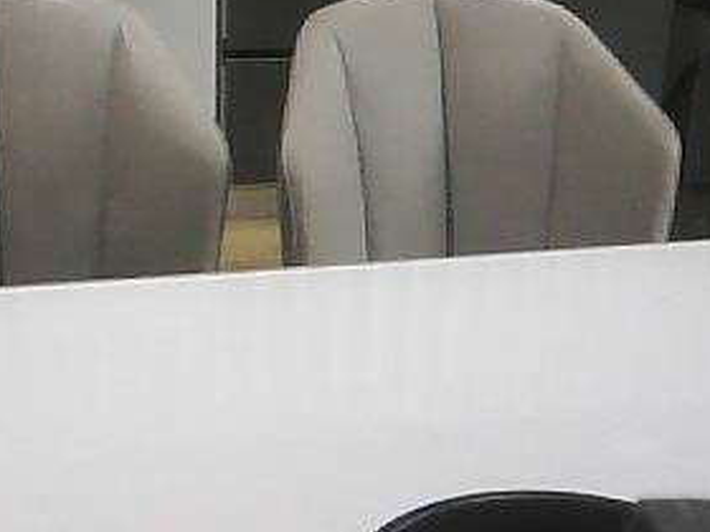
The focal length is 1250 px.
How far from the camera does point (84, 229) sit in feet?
4.266

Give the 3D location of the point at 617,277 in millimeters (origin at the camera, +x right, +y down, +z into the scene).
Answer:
(204, 9, 996)

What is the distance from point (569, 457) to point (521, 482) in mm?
45

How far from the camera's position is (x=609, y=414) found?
30.30 inches

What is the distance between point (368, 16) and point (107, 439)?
31.20 inches

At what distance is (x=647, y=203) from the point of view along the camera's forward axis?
4.524 feet

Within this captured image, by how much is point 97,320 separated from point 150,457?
0.663 ft

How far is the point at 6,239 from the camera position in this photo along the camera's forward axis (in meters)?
1.303

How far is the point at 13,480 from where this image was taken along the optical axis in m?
0.656

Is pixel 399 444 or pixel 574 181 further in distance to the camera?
pixel 574 181

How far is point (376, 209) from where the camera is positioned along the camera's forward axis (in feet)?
4.509

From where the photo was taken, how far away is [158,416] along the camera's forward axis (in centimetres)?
73.4

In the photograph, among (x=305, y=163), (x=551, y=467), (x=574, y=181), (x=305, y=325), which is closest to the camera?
(x=551, y=467)

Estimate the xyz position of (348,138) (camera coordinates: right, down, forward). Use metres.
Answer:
(-0.007, -0.136, 1.336)

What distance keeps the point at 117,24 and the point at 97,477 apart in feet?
2.460

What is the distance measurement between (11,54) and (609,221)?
2.192 feet

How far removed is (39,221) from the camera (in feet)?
4.264

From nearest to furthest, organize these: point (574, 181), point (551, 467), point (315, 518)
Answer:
point (315, 518), point (551, 467), point (574, 181)

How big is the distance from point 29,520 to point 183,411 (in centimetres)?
14.3

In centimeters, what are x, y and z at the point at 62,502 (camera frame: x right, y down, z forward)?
(-15.2, 12.3, 63.7)

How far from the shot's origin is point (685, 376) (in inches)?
32.51

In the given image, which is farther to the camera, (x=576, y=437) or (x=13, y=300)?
(x=13, y=300)

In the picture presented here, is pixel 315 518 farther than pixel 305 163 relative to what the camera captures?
No
